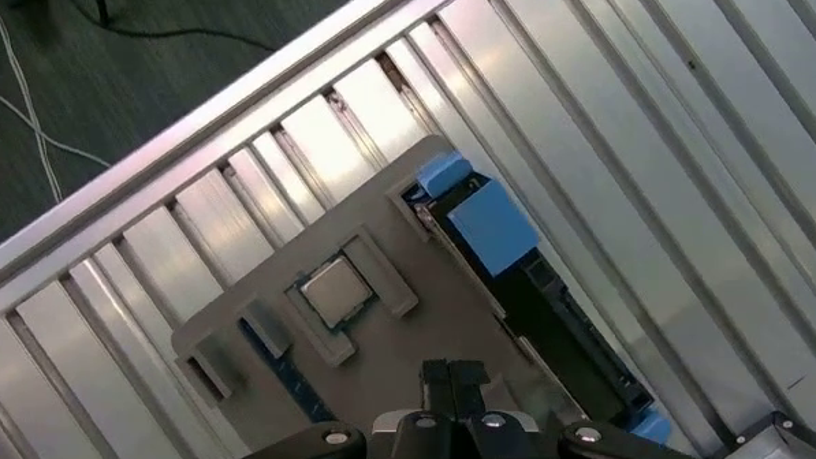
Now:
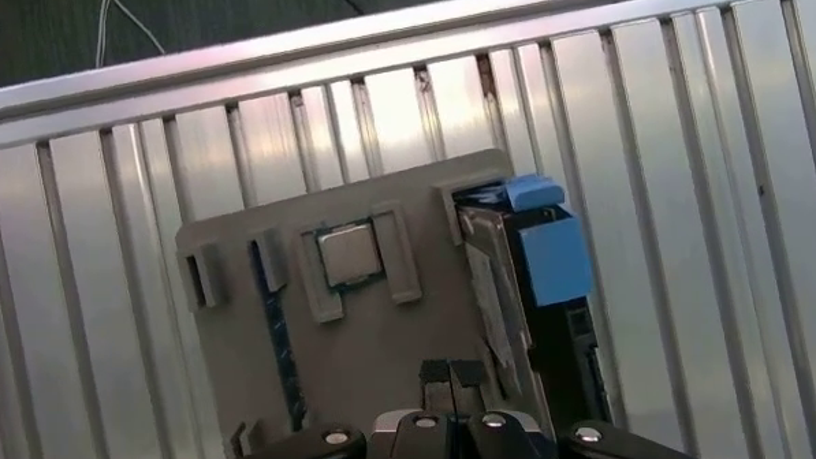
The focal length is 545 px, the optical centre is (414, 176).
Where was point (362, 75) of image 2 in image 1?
[279, 121]
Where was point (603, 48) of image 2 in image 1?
[488, 0]
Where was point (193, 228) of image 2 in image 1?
[184, 331]
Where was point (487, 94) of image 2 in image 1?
[401, 88]
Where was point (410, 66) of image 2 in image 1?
[319, 93]
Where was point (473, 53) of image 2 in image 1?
[371, 56]
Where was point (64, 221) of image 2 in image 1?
[63, 376]
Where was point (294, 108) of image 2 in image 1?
[230, 179]
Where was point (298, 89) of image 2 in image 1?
[225, 160]
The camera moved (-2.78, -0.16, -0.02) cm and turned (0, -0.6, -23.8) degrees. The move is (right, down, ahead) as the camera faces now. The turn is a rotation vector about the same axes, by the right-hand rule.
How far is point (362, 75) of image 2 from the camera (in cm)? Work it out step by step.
Match in image 1: (279, 121)
Lens distortion: small
Without the rotation = (279, 121) rotated by (0, 0.6, 23.8) degrees = (318, 73)
Parallax in x = 318 - 362 = -44 px
Pixels from centre = 318 - 414 = -96 px
Depth = (focal length * move right - pixels from centre * move ahead) / parallax = (545 * (-2.78) - (-96) * (-0.02)) / (-44) = (-1515.1 - 1.92) / (-44) = -1517.02 / (-44) = 34.5 cm
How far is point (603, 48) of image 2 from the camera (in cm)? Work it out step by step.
Match in image 1: (488, 0)
Lens distortion: small
Without the rotation = (488, 0) rotated by (0, 0.6, 23.8) degrees = (559, 46)
Parallax in x = 559 - 603 = -44 px
Pixels from centre = 559 - 414 = 145 px
Depth = (focal length * move right - pixels from centre * move ahead) / parallax = (545 * (-2.78) - 145 * (-0.02)) / (-44) = (-1515.1 - (-2.9)) / (-44) = -1512.2 / (-44) = 34.4 cm
